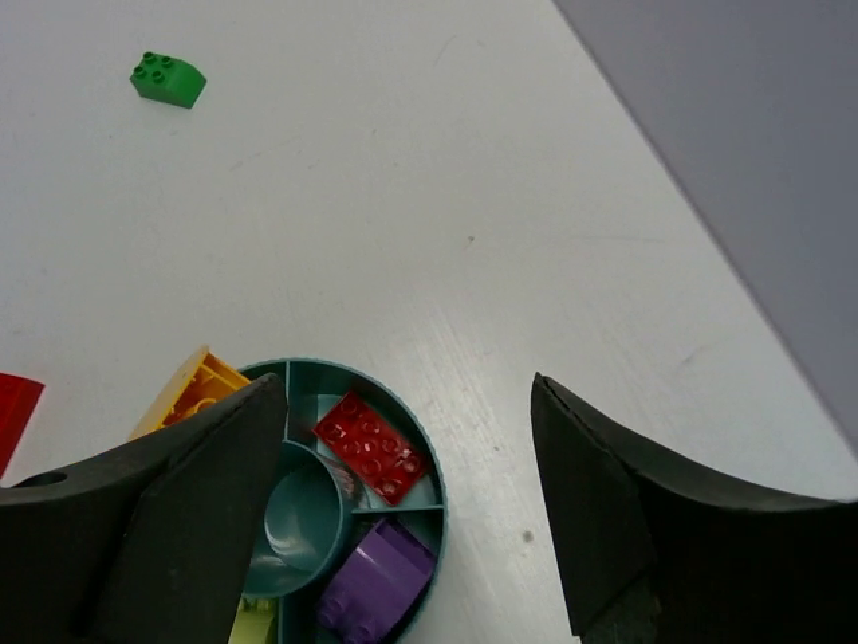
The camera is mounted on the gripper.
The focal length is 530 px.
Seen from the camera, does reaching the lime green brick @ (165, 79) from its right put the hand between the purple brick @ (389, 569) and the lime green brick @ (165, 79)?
Yes.

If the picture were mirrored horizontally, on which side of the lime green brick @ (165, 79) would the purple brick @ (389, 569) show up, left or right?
Left.

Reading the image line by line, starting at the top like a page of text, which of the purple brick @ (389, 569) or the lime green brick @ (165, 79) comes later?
The purple brick.

